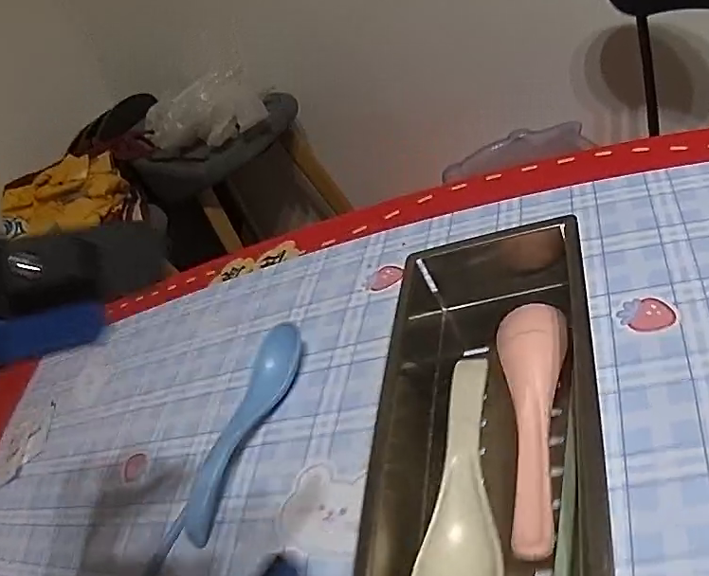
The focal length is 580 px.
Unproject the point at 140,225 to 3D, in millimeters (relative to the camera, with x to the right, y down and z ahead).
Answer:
(-57, -18, 147)

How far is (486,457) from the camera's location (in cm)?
25.3

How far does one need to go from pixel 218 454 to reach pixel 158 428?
111 millimetres

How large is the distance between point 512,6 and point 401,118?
0.33m

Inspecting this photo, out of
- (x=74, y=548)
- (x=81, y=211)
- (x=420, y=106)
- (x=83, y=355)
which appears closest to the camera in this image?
(x=74, y=548)

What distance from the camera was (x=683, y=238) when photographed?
11.54 inches

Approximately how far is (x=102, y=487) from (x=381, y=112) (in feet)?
3.16

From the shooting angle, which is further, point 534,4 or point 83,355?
point 534,4

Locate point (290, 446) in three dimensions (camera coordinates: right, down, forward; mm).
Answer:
(-39, 88, 324)

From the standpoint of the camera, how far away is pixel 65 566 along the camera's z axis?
0.36m

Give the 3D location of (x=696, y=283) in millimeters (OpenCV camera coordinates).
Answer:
(175, -7, 266)

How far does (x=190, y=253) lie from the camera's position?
1.07m

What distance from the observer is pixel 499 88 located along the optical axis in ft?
3.60

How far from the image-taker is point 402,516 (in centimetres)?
22.4

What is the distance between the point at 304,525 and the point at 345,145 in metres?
1.06

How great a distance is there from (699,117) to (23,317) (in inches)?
48.44

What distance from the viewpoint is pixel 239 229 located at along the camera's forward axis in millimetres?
1250

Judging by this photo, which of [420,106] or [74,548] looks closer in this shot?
[74,548]

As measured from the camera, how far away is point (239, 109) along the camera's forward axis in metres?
1.00

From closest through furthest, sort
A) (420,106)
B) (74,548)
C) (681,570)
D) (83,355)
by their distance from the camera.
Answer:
1. (681,570)
2. (74,548)
3. (83,355)
4. (420,106)

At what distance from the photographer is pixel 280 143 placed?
1243 mm

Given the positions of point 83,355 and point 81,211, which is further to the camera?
point 81,211

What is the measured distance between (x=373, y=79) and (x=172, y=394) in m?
0.88
